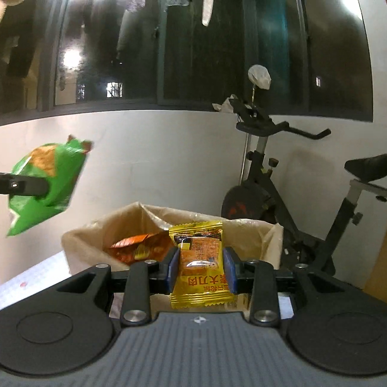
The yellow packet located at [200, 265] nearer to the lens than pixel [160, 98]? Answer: Yep
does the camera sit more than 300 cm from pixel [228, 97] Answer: Nope
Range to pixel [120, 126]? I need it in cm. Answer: 119.8 cm
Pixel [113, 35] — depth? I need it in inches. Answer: 44.1 in
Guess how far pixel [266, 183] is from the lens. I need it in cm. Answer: 122.9 cm
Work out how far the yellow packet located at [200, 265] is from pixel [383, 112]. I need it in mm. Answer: 1166 mm
